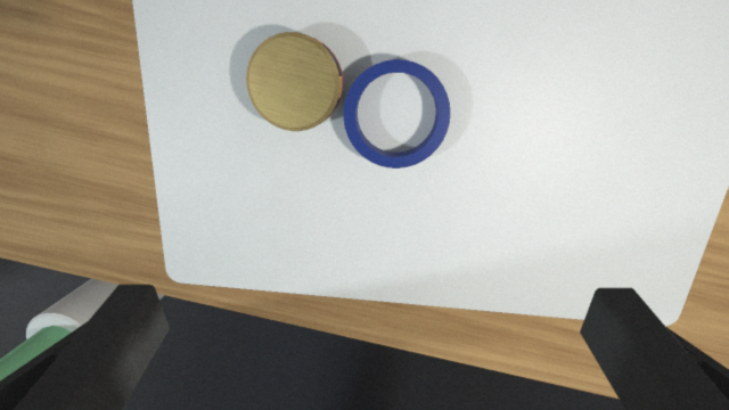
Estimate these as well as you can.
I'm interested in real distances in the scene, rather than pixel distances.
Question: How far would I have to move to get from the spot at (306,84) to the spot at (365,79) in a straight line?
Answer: 2 inches

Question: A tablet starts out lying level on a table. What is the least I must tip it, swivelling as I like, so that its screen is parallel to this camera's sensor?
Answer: 19°

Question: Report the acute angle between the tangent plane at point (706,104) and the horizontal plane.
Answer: 0°

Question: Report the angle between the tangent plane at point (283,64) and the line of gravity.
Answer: 90°

